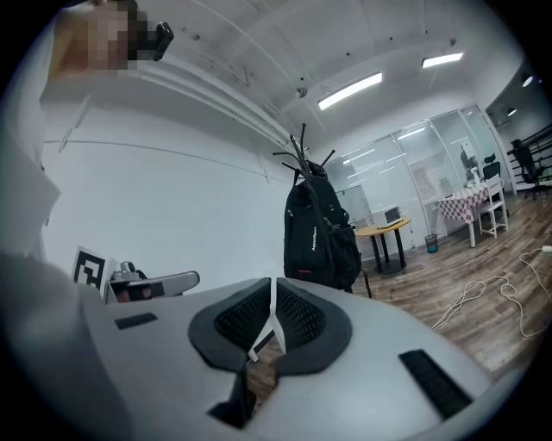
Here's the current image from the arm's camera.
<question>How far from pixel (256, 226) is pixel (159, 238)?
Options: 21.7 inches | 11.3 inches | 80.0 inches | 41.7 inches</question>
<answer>41.7 inches</answer>
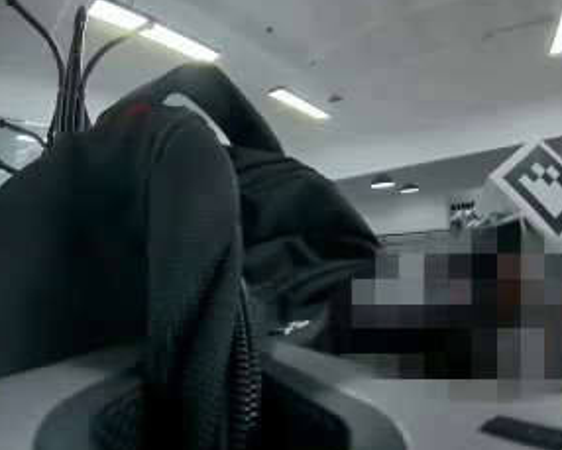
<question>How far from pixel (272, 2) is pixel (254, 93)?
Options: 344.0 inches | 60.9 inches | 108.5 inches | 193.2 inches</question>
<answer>60.9 inches</answer>
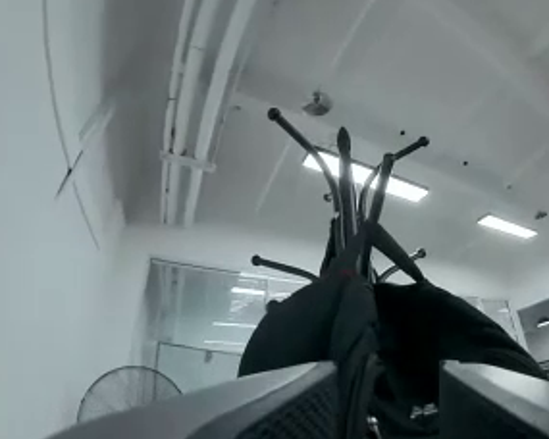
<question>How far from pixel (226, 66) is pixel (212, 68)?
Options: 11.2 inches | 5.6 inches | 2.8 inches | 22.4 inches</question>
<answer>5.6 inches</answer>
